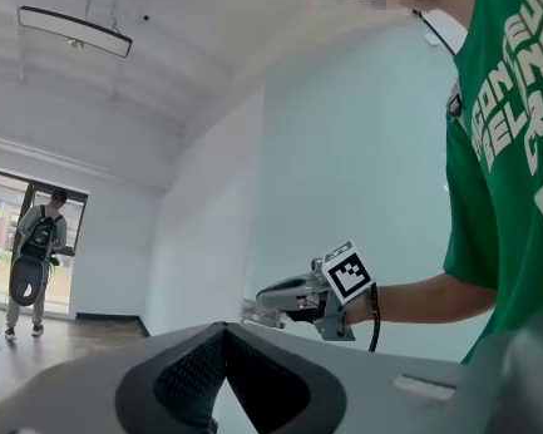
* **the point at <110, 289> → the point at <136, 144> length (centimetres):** 211
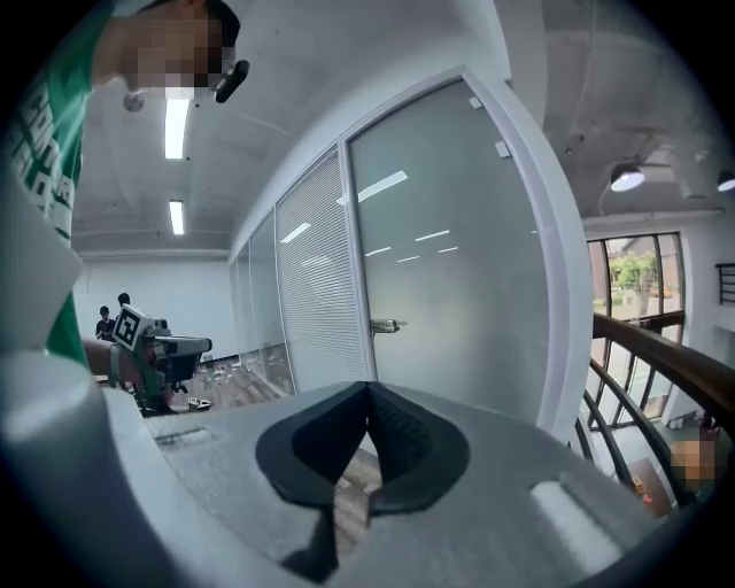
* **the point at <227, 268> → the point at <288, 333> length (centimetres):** 350
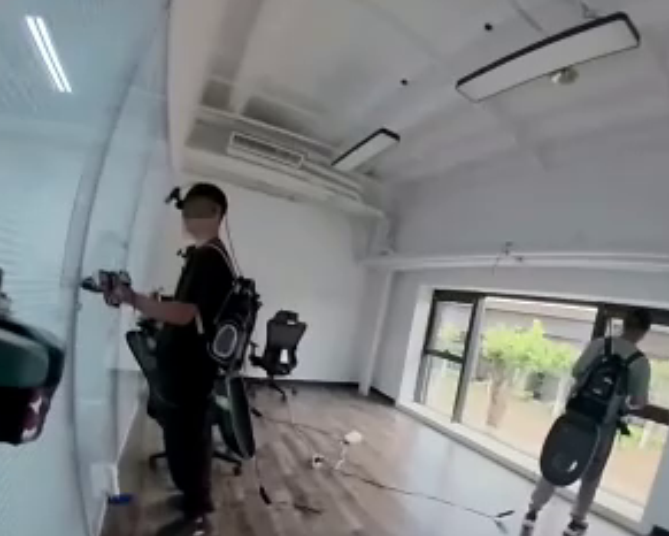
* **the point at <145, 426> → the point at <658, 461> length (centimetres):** 409
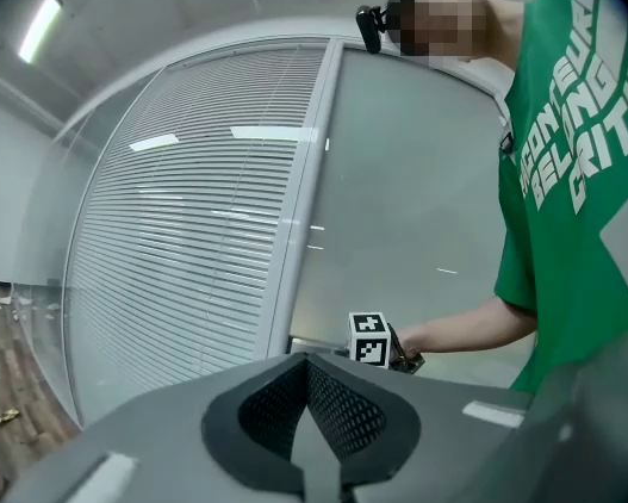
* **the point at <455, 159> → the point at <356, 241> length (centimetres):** 44
